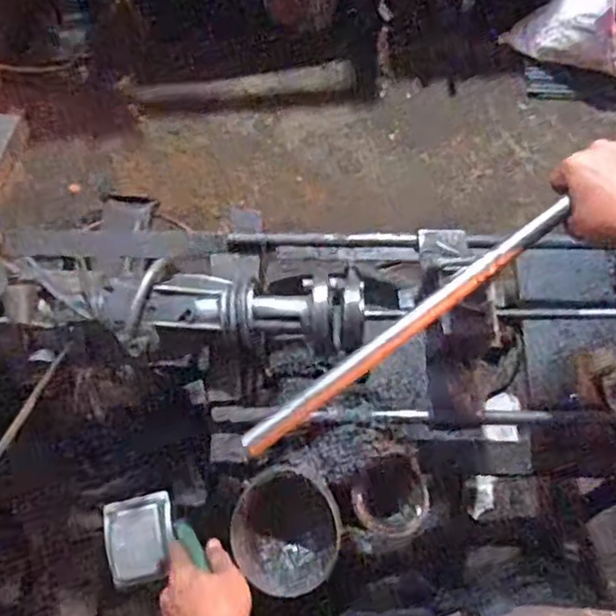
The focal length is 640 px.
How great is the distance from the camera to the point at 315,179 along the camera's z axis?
157.2 cm

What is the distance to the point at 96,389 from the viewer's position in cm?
81.9

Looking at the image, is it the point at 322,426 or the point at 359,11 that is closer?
the point at 322,426

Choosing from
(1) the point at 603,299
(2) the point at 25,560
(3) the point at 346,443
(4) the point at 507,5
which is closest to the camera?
(3) the point at 346,443

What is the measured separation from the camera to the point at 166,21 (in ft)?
5.092

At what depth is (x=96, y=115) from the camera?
162.0 centimetres

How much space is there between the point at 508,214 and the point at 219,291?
937 mm

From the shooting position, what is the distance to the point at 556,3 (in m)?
1.490

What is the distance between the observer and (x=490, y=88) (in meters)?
1.606

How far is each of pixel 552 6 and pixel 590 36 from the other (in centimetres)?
13.0

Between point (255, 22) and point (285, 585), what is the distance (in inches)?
54.04

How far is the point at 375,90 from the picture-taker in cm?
163.2

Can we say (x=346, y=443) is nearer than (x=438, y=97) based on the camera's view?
Yes

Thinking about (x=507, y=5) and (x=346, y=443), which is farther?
(x=507, y=5)

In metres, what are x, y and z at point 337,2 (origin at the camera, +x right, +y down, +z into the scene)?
(0.074, -0.776, 1.569)

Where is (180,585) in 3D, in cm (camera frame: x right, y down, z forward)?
(-11.8, 25.6, 61.9)

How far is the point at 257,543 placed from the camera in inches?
28.44

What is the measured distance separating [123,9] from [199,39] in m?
0.192

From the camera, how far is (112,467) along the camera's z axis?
80.4cm

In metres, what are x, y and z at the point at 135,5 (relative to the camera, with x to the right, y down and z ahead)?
(-0.416, -0.729, 1.510)

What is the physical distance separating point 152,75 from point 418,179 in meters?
0.732

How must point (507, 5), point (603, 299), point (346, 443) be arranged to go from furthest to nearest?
point (507, 5) > point (603, 299) > point (346, 443)

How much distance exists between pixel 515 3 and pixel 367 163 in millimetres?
540
